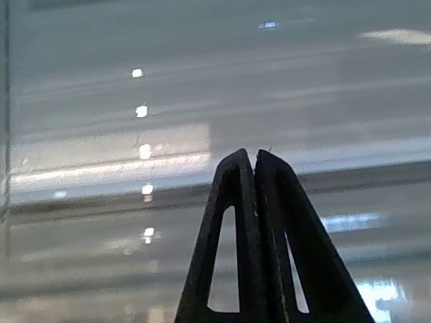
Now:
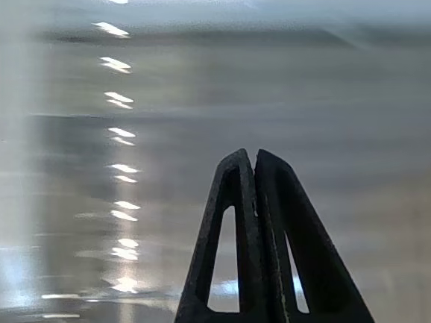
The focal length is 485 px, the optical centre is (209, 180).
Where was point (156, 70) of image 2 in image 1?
[114, 247]
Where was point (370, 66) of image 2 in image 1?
[372, 225]
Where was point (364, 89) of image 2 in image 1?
[367, 253]
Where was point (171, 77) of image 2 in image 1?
[131, 255]
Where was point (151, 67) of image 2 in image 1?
[108, 244]
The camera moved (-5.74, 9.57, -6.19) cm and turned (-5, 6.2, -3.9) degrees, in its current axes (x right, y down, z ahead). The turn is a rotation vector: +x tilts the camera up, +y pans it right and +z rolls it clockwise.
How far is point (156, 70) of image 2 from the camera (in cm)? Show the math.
Same point in image 1: (114, 247)
Lens distortion: small
Without the rotation = (114, 247) rotated by (5, -6.2, 3.9) degrees = (56, 197)
Shift in y = 197 − 70 = 127 px
Pixels from centre = 197 − 180 = 17 px
Depth = (focal length × move down − pixels from centre × move ahead) ÷ shift = (485 × 9.57 − 17 × (-6.19)) ÷ 127 = (4641.45 − (-105.23)) ÷ 127 = 4746.68 ÷ 127 = 37.4 cm
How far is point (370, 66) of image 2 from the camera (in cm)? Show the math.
Same point in image 1: (372, 225)
Lens distortion: small
Without the rotation = (372, 225) rotated by (5, -6.2, 3.9) degrees = (313, 191)
Shift in y = 191 − 66 = 125 px
Pixels from centre = 191 − 180 = 11 px
Depth = (focal length × move down − pixels from centre × move ahead) ÷ shift = (485 × 9.57 − 11 × (-6.19)) ÷ 125 = (4641.45 − (-68.09)) ÷ 125 = 4709.54 ÷ 125 = 37.7 cm
